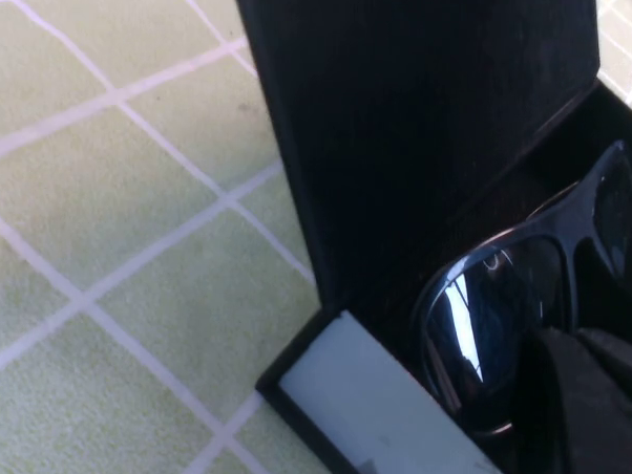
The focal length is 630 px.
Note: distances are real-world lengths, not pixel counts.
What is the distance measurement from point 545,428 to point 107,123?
12.8 centimetres

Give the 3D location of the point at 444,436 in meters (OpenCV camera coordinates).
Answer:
(0.023, 0.036, 0.115)

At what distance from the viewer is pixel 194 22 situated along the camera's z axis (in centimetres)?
20.1

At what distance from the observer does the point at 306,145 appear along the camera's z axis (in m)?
0.103

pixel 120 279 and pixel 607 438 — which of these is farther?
pixel 120 279

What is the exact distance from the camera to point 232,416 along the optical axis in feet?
0.431

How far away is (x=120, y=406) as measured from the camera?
0.403 feet

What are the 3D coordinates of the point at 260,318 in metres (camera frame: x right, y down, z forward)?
(-0.013, 0.019, 0.148)

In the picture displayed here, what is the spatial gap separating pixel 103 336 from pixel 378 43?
3.10 inches

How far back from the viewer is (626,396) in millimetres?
86

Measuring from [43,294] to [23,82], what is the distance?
0.059 meters

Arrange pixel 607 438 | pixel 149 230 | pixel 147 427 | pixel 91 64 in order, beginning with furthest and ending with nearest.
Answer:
pixel 91 64 → pixel 149 230 → pixel 147 427 → pixel 607 438

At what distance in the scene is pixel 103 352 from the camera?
12.7cm

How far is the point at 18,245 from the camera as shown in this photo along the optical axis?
13.3cm

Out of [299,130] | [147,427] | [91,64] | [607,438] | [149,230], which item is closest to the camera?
[607,438]

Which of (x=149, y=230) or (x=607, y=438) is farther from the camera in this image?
(x=149, y=230)

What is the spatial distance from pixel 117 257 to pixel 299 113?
6.3 centimetres

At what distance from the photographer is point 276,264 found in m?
0.160

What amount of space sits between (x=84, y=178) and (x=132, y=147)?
0.017 metres

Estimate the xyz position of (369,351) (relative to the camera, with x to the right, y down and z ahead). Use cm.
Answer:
(1.0, 2.1, 11.6)

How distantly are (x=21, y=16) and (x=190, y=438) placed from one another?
12.0 cm

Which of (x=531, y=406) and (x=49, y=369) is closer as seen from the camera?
(x=531, y=406)

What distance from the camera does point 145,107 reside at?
0.171 m
